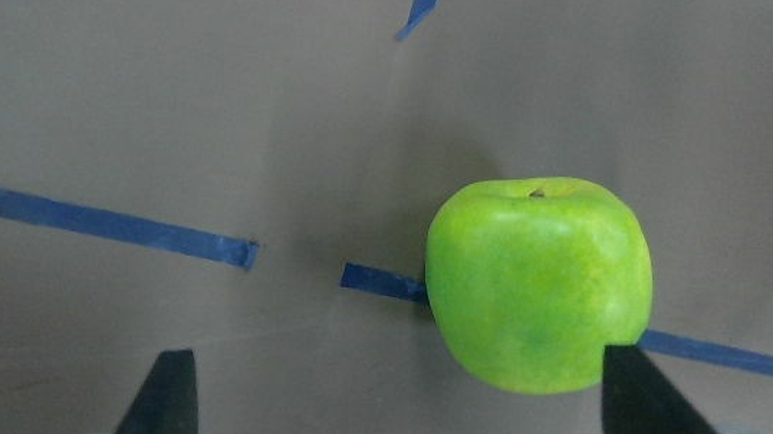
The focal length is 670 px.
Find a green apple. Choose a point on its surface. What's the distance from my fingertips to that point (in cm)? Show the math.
Where the fingertips would meet: pixel (394, 360), depth ≈ 16.0 cm
Green apple: pixel (538, 269), depth ≈ 22.2 cm
Forward = object depth - fingertip depth = 22.2 - 16.0 = 6.2 cm
Right of the fingertips ≈ 5.2 cm
Down from the fingertips ≈ -0.8 cm
Distance = sqrt(forward^2 + right^2 + down^2) = sqrt(6.2^2 + 5.2^2 + (-0.8)^2) = 8.1 cm
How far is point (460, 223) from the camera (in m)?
0.236
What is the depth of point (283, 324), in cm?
26.3
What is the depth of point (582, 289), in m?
0.222
